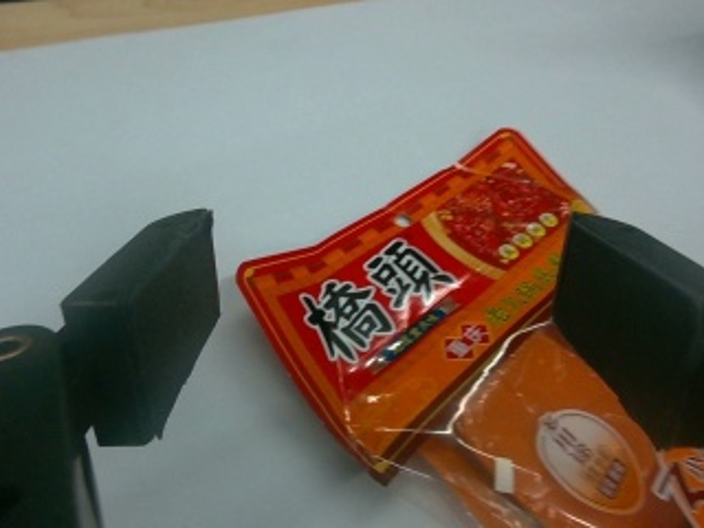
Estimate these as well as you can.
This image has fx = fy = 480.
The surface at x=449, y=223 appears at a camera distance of 22.3 centimeters.
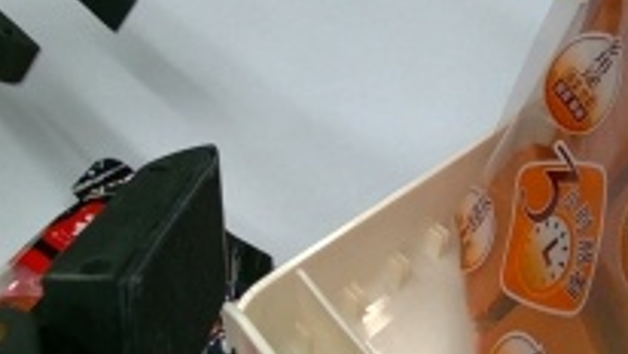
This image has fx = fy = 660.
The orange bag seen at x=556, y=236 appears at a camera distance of 21.3 centimeters.
